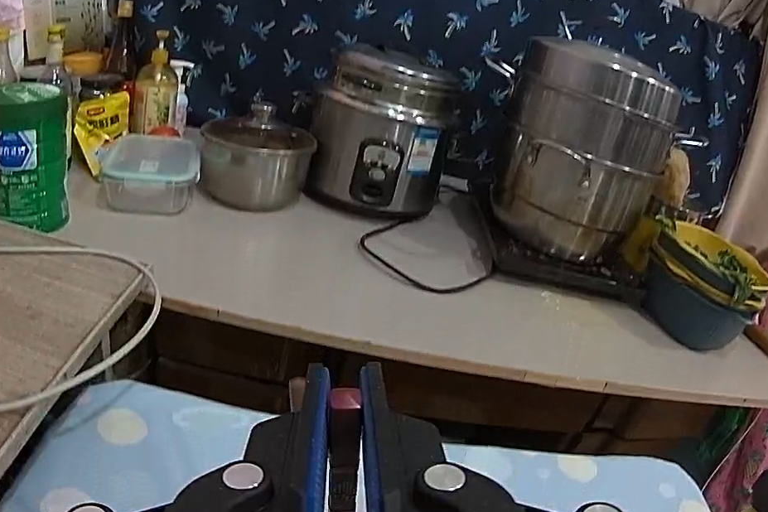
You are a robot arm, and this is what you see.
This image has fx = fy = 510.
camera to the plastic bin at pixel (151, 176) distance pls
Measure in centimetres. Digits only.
68.0
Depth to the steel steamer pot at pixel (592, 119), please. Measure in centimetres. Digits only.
64.7
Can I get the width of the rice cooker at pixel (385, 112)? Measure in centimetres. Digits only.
22.5
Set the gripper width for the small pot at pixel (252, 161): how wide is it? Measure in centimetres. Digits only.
17.2
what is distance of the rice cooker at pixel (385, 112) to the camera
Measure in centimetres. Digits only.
76.0
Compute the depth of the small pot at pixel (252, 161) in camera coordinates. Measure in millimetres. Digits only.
753
